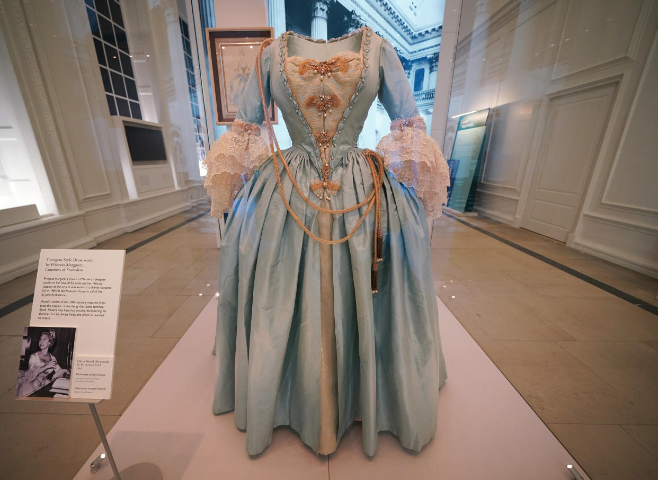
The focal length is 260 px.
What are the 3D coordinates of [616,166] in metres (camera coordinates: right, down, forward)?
(3.15, -0.80, 2.81)

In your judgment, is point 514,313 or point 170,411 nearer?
point 170,411

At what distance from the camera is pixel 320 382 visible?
959 mm

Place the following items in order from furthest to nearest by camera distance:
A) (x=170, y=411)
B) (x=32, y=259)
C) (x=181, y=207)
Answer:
(x=181, y=207) → (x=32, y=259) → (x=170, y=411)

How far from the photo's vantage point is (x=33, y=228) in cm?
256

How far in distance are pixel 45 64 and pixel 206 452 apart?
3972 millimetres

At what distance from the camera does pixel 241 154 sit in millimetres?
964

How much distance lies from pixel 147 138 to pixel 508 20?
228 inches

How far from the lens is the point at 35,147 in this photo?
8.59 ft

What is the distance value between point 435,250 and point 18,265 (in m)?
4.35

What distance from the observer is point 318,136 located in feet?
3.15

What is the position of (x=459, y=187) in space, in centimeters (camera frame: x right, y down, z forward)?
(255, -102, 502)

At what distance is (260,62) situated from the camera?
3.18 feet

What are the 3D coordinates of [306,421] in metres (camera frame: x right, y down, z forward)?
(-0.09, 0.71, 1.00)

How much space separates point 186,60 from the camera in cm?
325

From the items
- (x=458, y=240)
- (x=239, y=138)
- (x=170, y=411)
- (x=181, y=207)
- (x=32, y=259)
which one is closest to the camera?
(x=239, y=138)

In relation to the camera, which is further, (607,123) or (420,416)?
(607,123)

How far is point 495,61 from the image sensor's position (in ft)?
13.7

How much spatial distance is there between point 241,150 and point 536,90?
476cm

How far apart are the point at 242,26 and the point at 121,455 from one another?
2560 millimetres

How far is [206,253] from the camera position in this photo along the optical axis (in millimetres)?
3053

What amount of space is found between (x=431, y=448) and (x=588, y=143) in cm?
402

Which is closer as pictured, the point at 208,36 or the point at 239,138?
the point at 239,138
